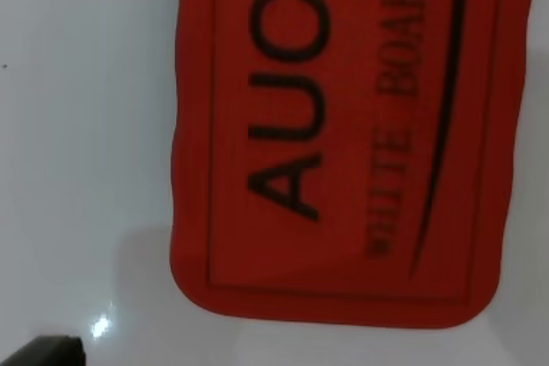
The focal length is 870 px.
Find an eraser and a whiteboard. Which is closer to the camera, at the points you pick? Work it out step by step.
Eraser: pixel (354, 59), depth ≈ 13.7 cm
Whiteboard: pixel (26, 16), depth ≈ 16.1 cm
Compare the depths: 13.7 < 16.1
Answer: eraser
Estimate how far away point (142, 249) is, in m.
0.172
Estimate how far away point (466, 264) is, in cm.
14.7
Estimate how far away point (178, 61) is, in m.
0.139
